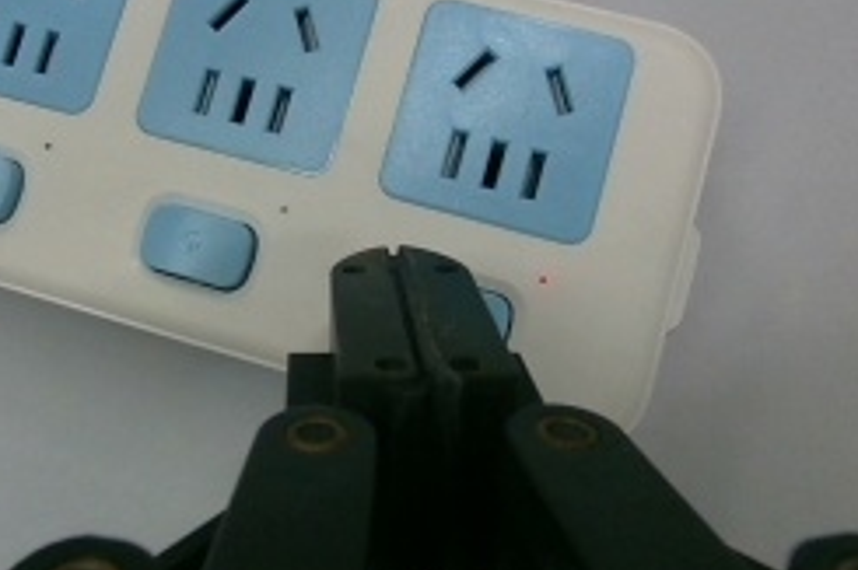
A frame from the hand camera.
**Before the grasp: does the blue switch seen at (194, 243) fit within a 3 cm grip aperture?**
Yep.

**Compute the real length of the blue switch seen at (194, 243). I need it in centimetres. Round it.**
2 cm.

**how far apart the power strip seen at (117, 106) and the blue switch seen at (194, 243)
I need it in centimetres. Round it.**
3 cm.

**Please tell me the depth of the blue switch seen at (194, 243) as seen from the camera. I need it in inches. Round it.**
5 in.

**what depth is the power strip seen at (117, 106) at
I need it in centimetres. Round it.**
13 cm.

